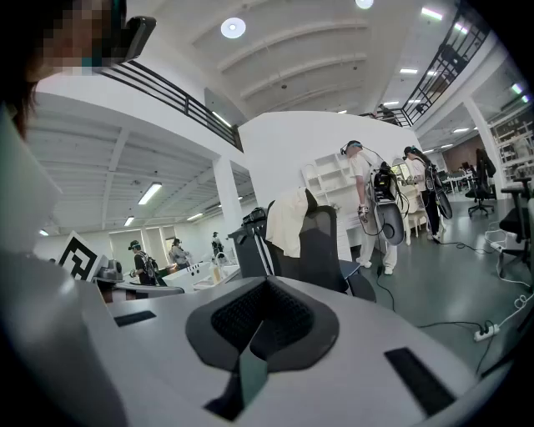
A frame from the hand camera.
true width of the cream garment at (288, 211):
23.6 cm
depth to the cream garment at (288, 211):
80.7 cm
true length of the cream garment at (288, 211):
39.7 cm
